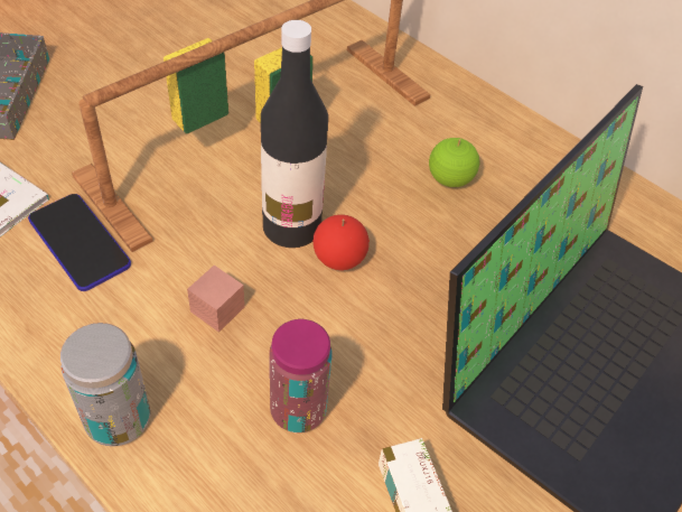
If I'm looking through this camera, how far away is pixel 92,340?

It's 758 millimetres away.

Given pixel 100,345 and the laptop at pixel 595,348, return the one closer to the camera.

Pixel 100,345 is nearer.

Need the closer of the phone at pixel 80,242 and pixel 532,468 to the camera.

That would be pixel 532,468.

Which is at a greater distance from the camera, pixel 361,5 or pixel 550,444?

My answer is pixel 361,5.

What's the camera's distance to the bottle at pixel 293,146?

880 millimetres from the camera.

